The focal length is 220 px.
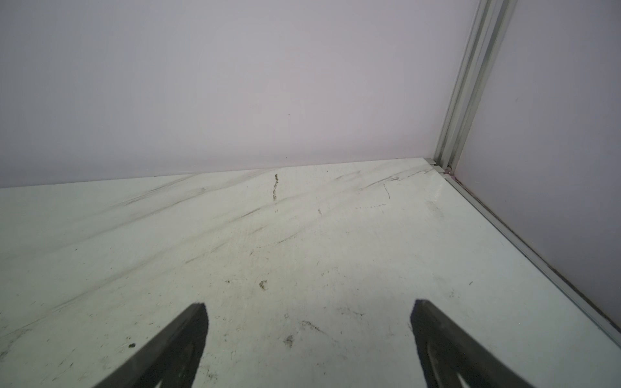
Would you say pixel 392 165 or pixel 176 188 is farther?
pixel 392 165

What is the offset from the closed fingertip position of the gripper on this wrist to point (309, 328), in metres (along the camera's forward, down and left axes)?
(0.091, 0.060, -0.002)

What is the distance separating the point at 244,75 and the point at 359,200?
0.254 m

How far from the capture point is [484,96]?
1.137ft

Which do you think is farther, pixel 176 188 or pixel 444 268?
pixel 176 188

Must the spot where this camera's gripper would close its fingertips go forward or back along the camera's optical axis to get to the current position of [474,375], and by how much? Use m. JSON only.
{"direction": "back", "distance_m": 0.034}

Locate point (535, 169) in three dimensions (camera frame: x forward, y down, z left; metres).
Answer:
(0.282, -0.024, -0.298)

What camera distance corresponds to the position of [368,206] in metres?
0.309

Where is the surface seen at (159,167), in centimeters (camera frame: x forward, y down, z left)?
(41.0, -4.0, 27.7)

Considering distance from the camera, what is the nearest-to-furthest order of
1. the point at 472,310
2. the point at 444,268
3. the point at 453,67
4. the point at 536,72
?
1. the point at 472,310
2. the point at 444,268
3. the point at 536,72
4. the point at 453,67

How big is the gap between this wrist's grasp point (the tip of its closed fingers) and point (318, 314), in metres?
0.114

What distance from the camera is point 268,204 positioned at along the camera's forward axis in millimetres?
319

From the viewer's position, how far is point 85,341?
0.183 metres

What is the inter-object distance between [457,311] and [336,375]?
0.395 feet

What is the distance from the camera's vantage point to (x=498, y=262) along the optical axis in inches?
9.08

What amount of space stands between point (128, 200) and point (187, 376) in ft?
1.134

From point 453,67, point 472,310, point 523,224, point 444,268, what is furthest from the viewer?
point 453,67

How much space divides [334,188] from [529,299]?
0.237m

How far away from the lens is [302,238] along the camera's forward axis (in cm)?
26.5

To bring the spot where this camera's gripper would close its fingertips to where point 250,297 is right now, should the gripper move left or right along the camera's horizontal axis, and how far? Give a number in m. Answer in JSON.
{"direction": "left", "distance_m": 0.054}

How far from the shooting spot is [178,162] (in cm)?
40.8

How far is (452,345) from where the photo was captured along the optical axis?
7.0cm

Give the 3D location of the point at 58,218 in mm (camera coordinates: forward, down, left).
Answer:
(310, 38, 355)

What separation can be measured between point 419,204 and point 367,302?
0.551 feet

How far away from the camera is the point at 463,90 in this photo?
36.1 centimetres

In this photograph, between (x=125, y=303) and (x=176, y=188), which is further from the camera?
(x=176, y=188)

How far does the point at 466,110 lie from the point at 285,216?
348 mm
